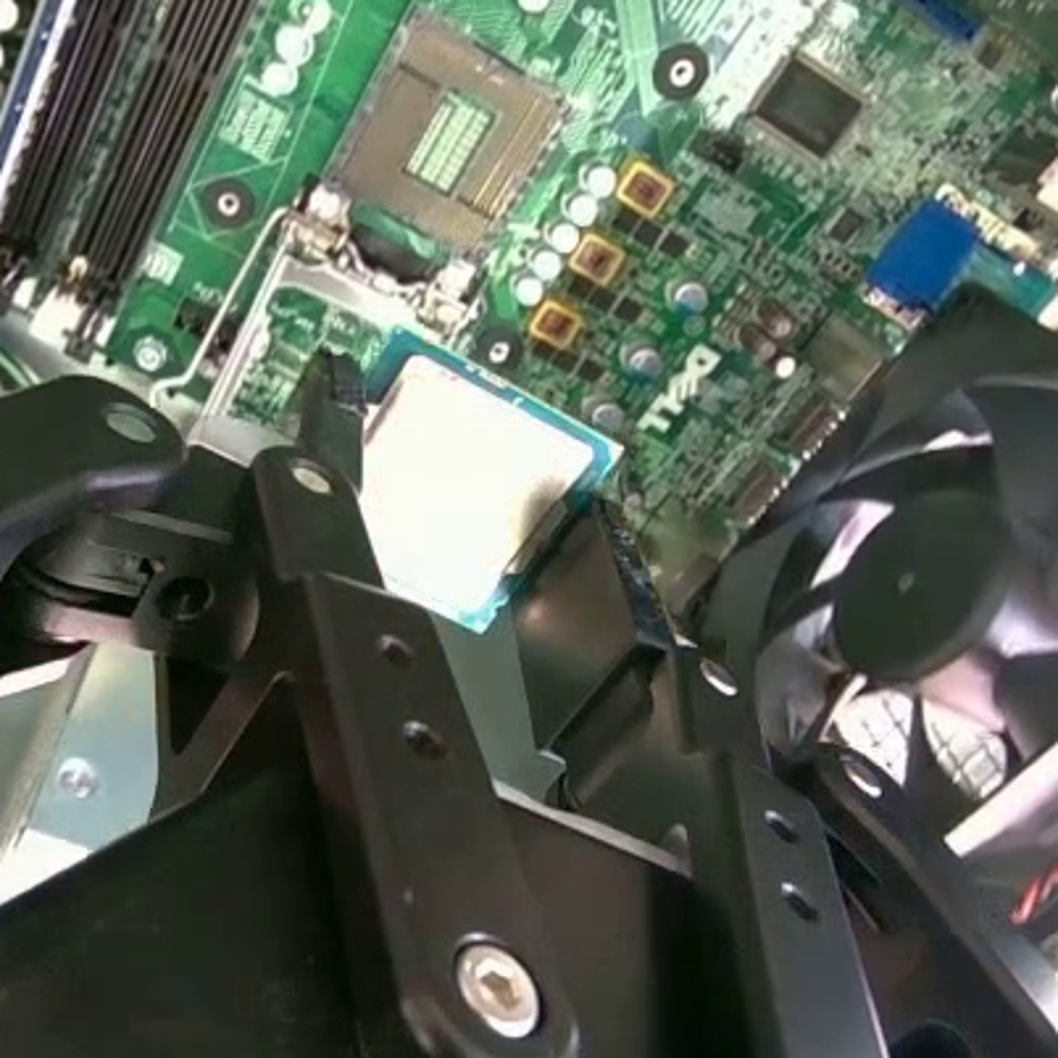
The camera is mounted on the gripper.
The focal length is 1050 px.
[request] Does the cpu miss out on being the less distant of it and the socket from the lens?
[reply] no
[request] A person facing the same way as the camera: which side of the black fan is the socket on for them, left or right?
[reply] left
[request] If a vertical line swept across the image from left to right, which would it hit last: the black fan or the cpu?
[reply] the black fan
